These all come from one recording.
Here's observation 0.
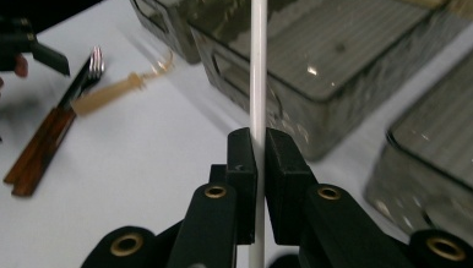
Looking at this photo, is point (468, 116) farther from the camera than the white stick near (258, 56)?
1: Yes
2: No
1: Yes
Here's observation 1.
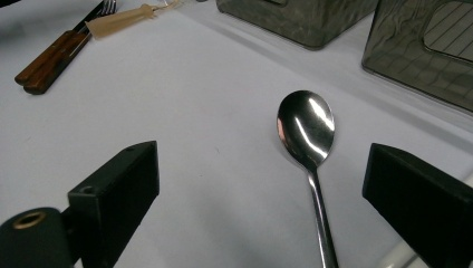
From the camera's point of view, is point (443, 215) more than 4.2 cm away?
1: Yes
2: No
1: Yes
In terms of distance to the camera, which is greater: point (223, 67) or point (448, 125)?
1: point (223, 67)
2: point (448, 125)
1: point (223, 67)
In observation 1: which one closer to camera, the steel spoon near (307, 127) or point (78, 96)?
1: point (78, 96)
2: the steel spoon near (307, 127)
2: the steel spoon near (307, 127)
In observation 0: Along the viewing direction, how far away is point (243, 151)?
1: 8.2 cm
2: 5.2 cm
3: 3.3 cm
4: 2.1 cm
1: 8.2 cm
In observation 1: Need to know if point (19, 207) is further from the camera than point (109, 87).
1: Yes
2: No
2: No
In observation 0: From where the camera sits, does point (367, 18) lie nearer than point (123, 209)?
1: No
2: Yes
1: No
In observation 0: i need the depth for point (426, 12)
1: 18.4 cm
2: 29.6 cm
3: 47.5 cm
2: 29.6 cm
